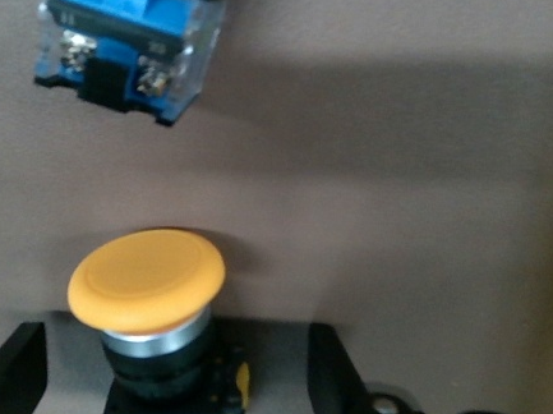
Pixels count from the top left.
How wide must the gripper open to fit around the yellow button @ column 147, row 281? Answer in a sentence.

To grasp the yellow button @ column 147, row 281, the gripper must open about 38 millimetres.

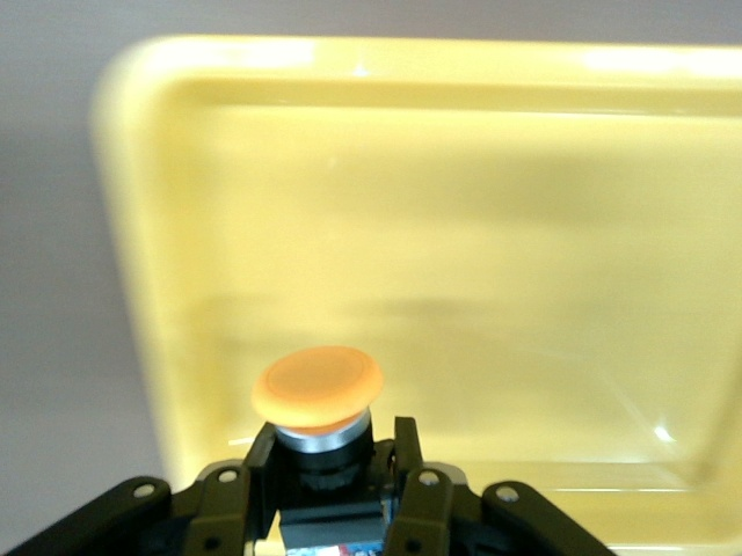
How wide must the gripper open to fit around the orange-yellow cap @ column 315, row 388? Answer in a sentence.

To grasp the orange-yellow cap @ column 315, row 388, the gripper must open about 40 millimetres.

